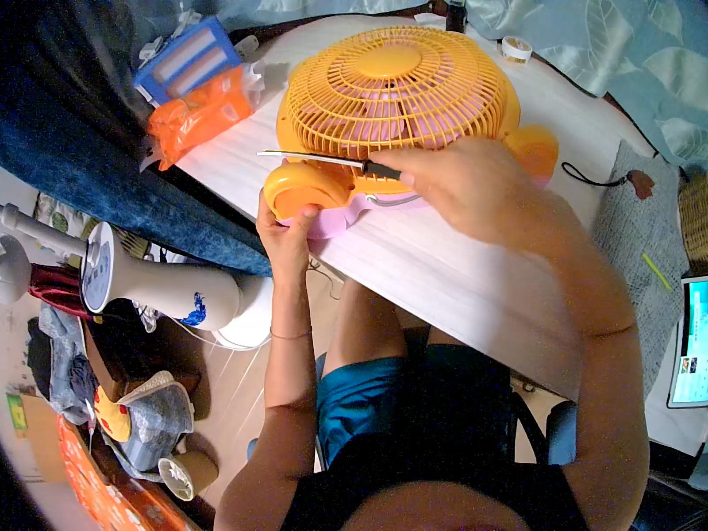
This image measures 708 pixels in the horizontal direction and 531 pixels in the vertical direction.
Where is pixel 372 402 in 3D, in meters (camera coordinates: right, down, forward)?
(0.031, 0.266, 0.480)

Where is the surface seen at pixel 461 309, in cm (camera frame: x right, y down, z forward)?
(12.3, 5.1, 29.4)

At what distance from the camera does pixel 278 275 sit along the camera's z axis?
1.038ft

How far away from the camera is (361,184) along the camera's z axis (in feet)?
0.89

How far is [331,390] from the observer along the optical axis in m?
0.53

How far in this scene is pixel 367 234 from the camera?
342 mm

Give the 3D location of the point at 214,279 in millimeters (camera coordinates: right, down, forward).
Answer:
(-553, 54, 974)

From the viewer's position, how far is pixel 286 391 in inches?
13.78

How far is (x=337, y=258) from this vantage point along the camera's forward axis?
0.34 m

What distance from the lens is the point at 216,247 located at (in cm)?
77.8

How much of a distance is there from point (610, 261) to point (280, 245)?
0.44 meters

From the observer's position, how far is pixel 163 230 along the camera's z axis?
1.934 ft

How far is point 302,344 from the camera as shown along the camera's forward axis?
0.35m
